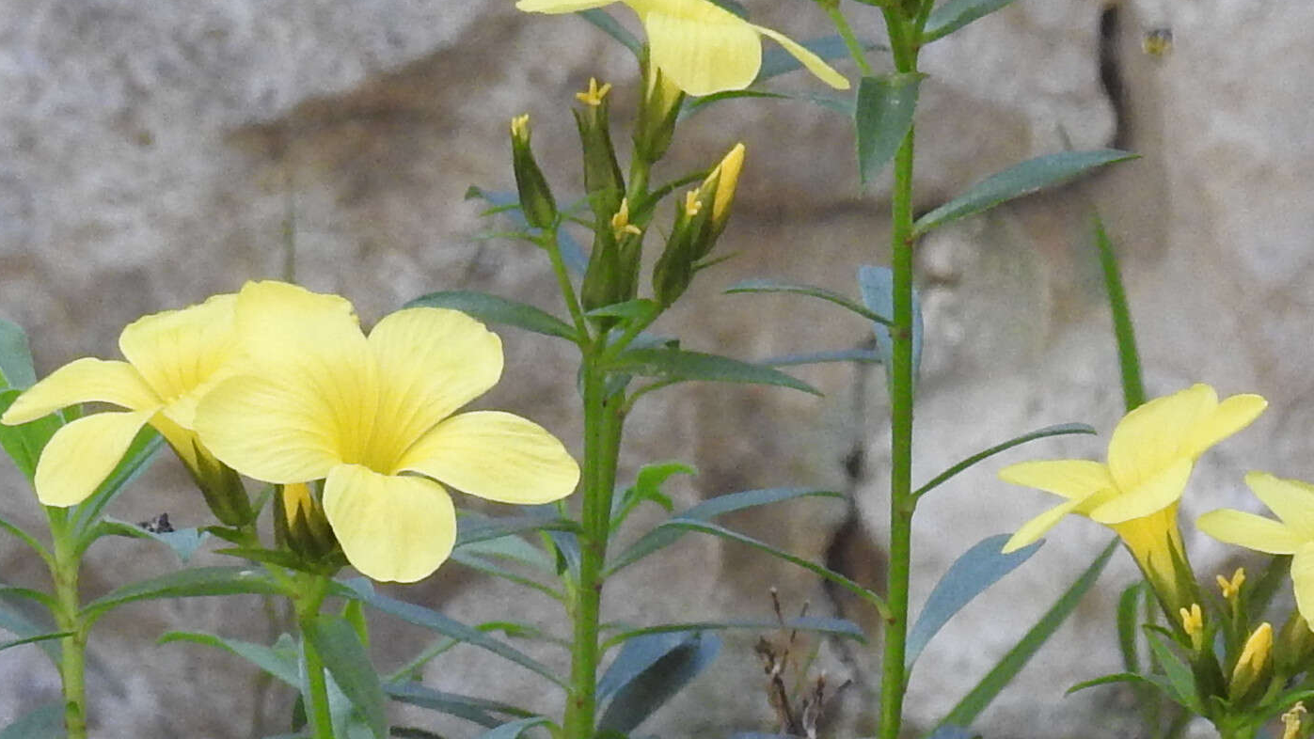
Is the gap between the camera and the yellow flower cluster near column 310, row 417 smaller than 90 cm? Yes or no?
yes
